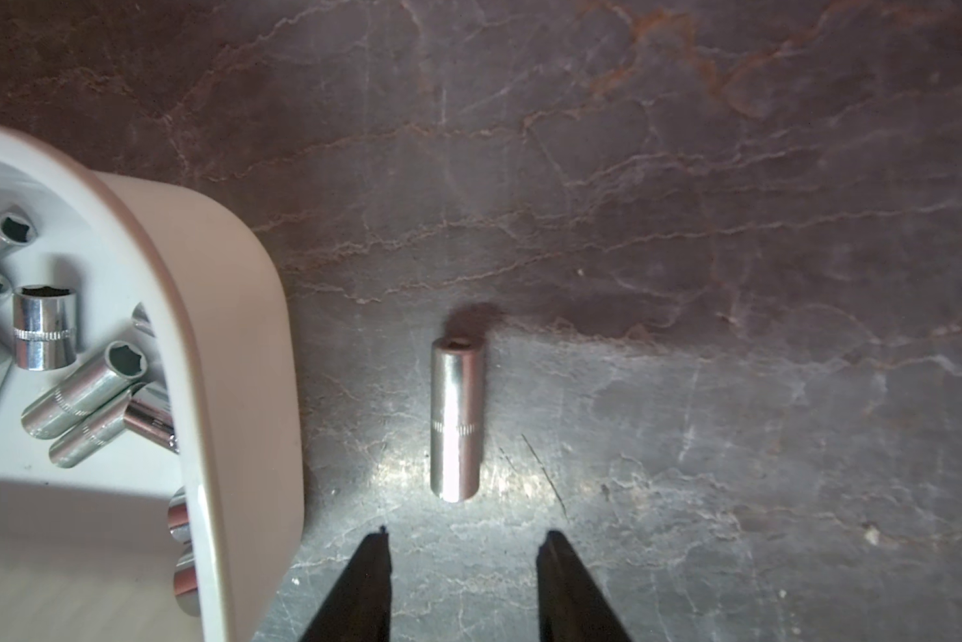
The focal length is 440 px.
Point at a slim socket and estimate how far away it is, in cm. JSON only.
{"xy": [455, 417], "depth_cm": 13.8}
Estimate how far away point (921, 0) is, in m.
0.113
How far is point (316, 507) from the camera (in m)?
0.169
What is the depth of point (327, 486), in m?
0.167
